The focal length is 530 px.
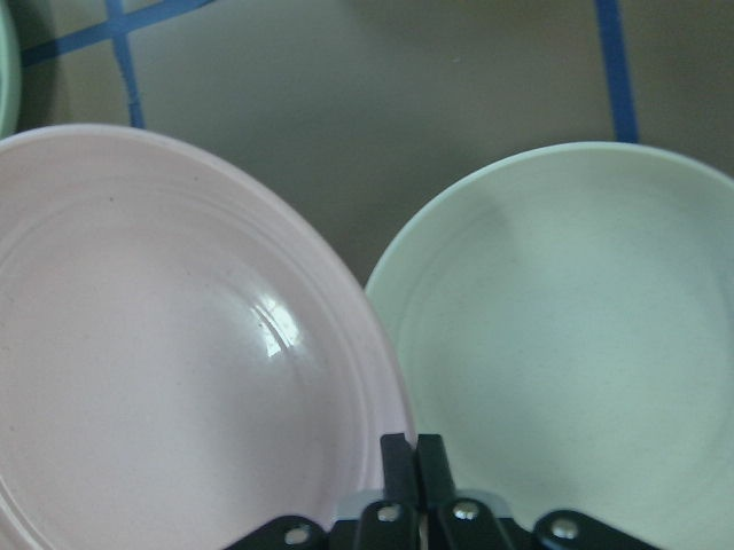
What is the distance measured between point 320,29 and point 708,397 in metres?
0.253

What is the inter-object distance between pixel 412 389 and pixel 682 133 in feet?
0.560

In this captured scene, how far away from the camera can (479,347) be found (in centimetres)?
25.5

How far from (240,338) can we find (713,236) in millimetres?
198

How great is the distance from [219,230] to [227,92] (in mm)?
135

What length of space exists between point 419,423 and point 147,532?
0.125 meters

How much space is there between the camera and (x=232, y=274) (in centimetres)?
18.3

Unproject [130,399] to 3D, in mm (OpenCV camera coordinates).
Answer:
(-88, 45, 195)

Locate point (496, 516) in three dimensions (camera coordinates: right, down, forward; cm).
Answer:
(2.8, 5.3, 11.7)

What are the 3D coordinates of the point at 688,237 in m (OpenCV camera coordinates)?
(0.137, -0.017, 0.228)

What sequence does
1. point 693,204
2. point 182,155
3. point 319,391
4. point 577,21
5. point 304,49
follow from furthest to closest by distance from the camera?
point 304,49
point 577,21
point 693,204
point 319,391
point 182,155

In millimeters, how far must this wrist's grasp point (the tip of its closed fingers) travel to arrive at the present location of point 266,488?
62

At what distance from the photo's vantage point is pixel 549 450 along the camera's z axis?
0.823 ft

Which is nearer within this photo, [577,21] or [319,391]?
[319,391]

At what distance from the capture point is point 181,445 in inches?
7.69

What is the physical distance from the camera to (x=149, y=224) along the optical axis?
0.591ft

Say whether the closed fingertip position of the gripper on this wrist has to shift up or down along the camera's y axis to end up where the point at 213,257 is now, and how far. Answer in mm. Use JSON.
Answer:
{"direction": "up", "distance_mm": 64}

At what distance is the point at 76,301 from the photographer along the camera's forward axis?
0.627 feet

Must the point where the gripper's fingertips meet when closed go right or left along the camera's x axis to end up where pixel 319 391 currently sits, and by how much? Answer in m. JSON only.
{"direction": "left", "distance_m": 0.030}

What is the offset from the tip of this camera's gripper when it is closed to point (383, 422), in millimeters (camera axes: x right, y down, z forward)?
(-8, -11, 11)

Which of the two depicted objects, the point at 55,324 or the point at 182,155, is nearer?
the point at 182,155

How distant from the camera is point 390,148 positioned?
26.5 centimetres

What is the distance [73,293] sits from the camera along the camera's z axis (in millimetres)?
191

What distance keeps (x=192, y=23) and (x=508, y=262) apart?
0.207 meters

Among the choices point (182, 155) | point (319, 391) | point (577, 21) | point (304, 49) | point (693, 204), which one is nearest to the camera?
point (182, 155)

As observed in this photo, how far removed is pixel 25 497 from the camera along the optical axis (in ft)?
0.664

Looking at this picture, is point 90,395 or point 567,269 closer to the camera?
point 90,395
